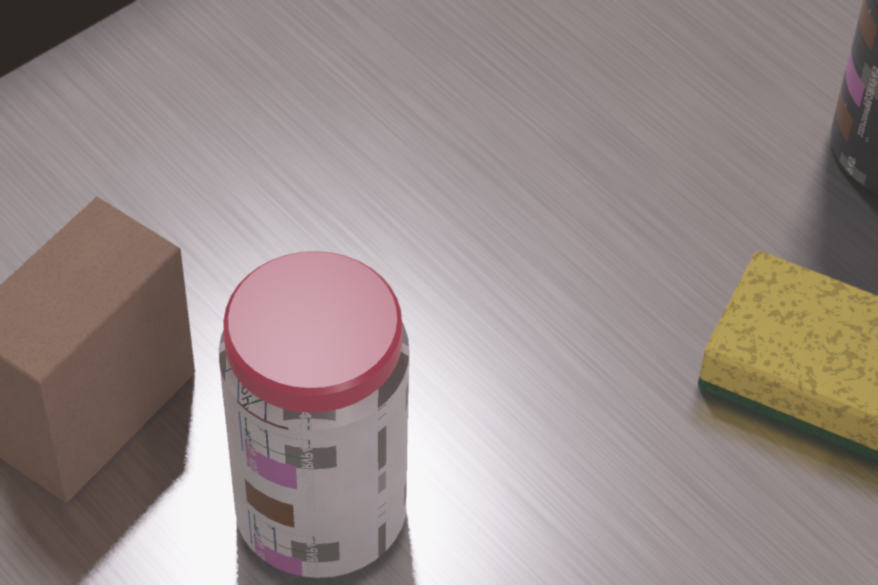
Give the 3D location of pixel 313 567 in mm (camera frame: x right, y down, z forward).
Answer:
(-50, 110, 861)

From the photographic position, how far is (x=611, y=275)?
971 millimetres

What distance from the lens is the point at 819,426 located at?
91.4 centimetres

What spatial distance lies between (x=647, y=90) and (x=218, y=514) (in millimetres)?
308

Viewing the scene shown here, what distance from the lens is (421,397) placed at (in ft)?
3.047

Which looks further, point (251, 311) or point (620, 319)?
point (620, 319)

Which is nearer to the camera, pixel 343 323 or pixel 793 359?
pixel 343 323

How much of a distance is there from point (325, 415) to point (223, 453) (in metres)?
0.140

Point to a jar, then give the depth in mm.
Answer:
(316,412), 781 mm

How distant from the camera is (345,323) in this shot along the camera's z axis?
2.578 feet

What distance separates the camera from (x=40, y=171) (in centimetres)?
100.1

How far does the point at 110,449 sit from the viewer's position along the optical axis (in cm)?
90.1

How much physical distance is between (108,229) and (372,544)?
0.165 metres

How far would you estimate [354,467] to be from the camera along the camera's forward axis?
808 mm

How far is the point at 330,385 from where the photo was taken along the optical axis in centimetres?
76.9

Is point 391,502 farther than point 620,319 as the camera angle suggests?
No

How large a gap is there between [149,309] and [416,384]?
129 millimetres

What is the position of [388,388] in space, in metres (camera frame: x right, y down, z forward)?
(-0.019, 0.035, 0.790)
